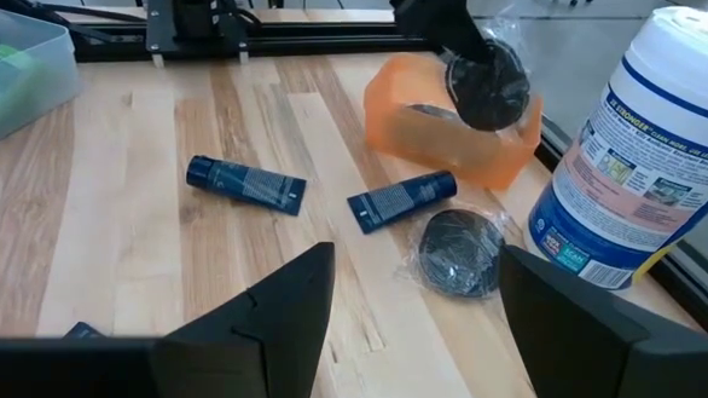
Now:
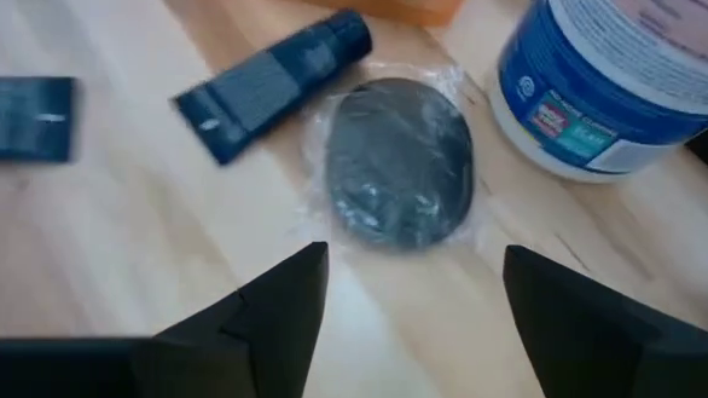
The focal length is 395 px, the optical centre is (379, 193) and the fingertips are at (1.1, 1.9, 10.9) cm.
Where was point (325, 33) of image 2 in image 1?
[432, 179]
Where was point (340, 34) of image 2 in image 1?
[439, 181]
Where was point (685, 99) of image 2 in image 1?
[618, 237]
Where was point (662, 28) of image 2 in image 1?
[596, 198]
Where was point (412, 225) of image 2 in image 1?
[462, 284]
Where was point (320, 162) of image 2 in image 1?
[417, 244]
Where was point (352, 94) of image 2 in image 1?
[440, 214]
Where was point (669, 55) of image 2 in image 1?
[602, 211]
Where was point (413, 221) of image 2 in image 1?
[463, 282]
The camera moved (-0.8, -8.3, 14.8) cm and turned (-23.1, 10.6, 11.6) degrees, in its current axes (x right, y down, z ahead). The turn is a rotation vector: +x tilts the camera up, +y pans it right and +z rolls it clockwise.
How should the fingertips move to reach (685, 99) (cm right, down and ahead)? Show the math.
Same point in image 1: (618, 237)
Lens distortion: small
With the camera's turn undone = (618, 237) rotated by (23.1, -10.6, -11.6) degrees = (525, 37)
Parallax in x = 525 − 685 = -160 px
Pixels from centre = 525 − 379 = 146 px
Depth = (focal length × move right − pixels from centre × move ahead) / parallax = (395 × (-0.8) − 146 × 14.8) / (-160) = (-316 − 2160.8) / (-160) = -2476.8 / (-160) = 15.5 cm
Right of the camera ≈ 12.2 cm
Down from the camera ≈ -3.7 cm
From the fingertips = (right, down, depth) − fingertips = (12.2, -3.7, 15.5) − (1.1, 1.9, 10.9) = (11.1, -5.6, 4.6) cm
Between the fingers? no
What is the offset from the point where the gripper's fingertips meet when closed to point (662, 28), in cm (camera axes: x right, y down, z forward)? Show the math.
Same point in image 1: (596, 198)
Lens distortion: small
With the camera's turn undone = (596, 198) rotated by (23.1, -10.6, -11.6) degrees = (505, -1)
Parallax in x = 505 − 662 = -157 px
Pixels from centre = 505 − 379 = 126 px
Depth = (focal length × move right − pixels from centre × move ahead) / parallax = (395 × (-0.8) − 126 × 14.8) / (-157) = (-316 − 1864.8) / (-157) = -2180.8 / (-157) = 13.9 cm
Right of the camera ≈ 10.1 cm
Down from the camera ≈ -5.9 cm
From the fingertips = (right, down, depth) − fingertips = (10.1, -5.9, 13.9) − (1.1, 1.9, 10.9) = (9.0, -7.8, 3.0) cm
Between the fingers? no
